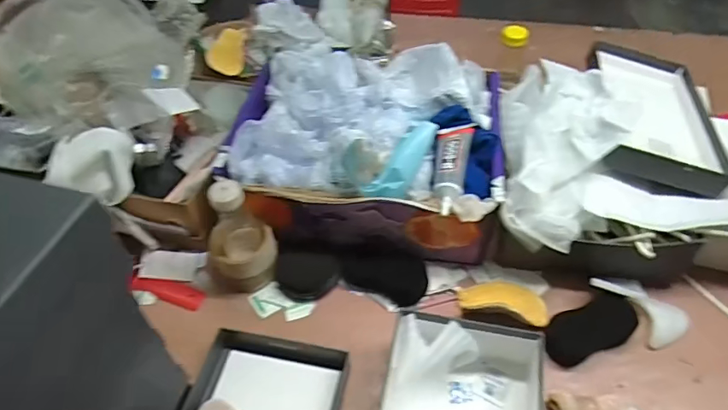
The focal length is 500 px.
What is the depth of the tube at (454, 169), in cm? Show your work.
Edges: (459, 126), (442, 215)
Actual size ≈ 12.6 cm
Size in the image = √((459 − 442)² + (215 − 126)²) = 91 px
Depth = focal length × actual size ÷ size in the image = 500 × 12.6 ÷ 91 = 69.2 cm
